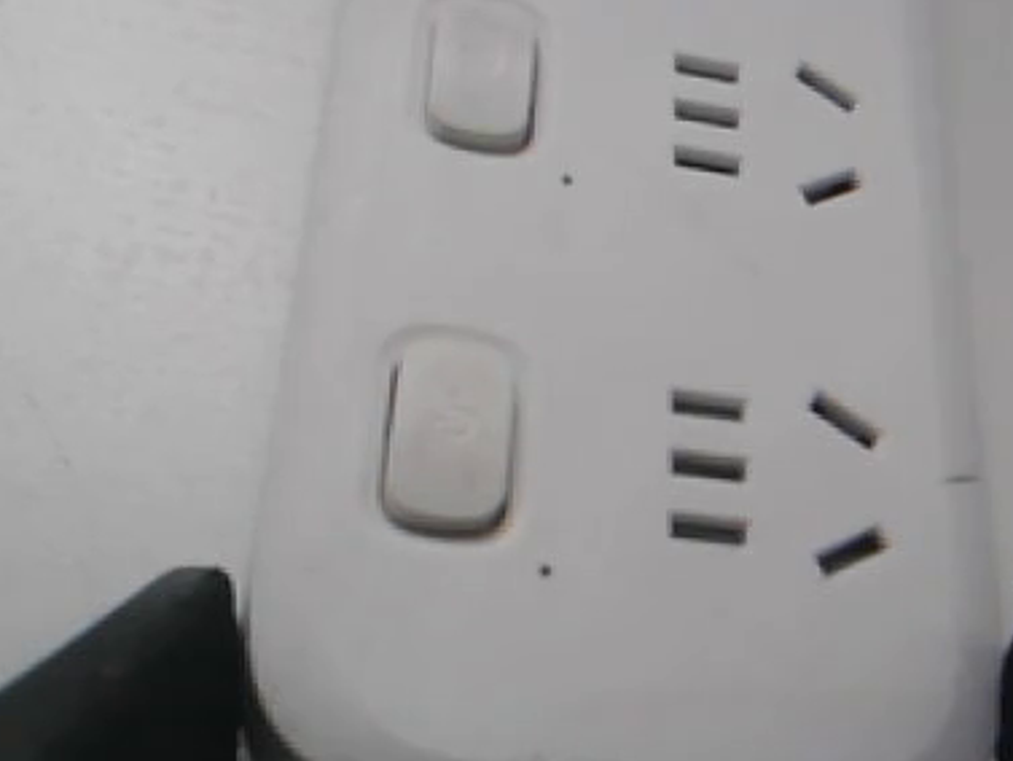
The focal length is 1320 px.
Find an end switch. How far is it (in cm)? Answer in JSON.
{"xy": [450, 434], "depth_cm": 12.3}
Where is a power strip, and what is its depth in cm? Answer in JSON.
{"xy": [624, 670], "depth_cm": 11.6}
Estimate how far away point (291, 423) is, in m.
0.123
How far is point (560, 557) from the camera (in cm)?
11.9
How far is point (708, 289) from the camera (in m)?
0.135
